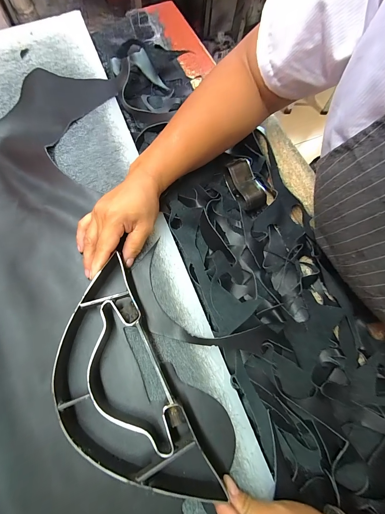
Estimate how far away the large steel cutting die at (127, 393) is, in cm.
25.9
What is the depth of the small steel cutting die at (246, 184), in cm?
35.4
